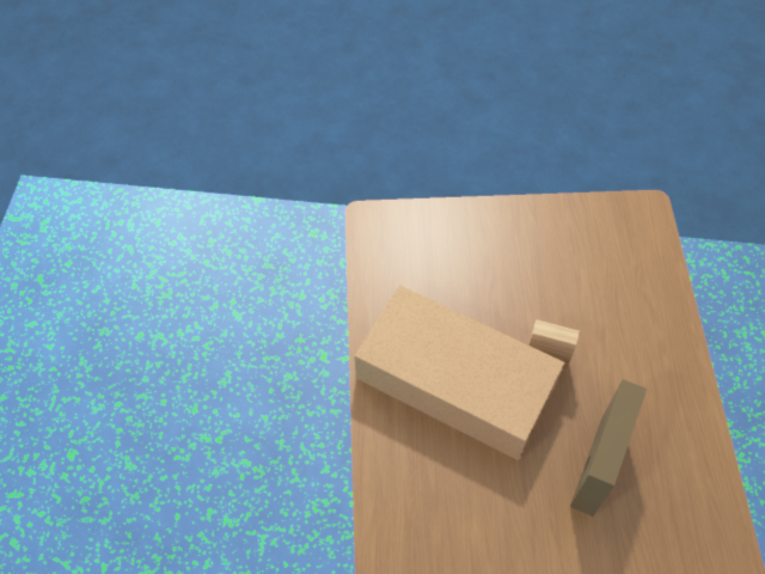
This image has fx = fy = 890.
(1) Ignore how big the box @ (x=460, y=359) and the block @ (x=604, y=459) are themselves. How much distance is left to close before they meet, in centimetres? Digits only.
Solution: 6.2
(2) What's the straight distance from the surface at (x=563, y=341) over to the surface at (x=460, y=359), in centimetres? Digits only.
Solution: 11.7
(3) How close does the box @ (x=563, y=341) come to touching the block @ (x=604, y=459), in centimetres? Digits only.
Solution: 6.8
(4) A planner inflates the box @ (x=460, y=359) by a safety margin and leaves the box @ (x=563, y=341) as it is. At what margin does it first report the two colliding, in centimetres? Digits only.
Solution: 0.9
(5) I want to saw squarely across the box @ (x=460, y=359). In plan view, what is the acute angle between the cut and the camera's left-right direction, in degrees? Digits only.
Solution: 61
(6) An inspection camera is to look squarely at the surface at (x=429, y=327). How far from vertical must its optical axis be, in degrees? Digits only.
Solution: 0
